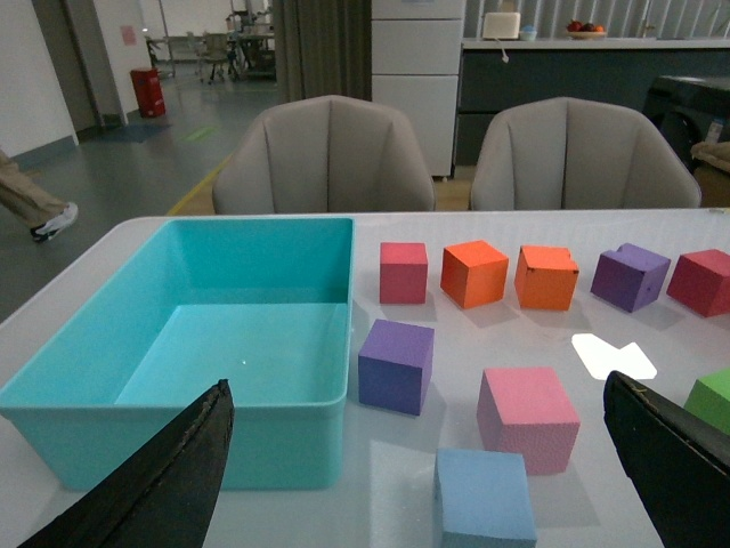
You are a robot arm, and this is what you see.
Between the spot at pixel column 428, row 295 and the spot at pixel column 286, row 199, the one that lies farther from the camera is the spot at pixel column 286, row 199.
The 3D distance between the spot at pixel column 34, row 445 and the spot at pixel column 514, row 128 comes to 101.1 cm.
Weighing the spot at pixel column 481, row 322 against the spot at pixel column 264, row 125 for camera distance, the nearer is the spot at pixel column 481, row 322.
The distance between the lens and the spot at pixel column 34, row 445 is 32.0 cm.
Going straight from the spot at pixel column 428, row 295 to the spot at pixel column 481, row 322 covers 8.6 cm.
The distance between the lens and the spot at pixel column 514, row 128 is 101.7 cm.
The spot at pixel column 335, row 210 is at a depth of 106.5 cm.
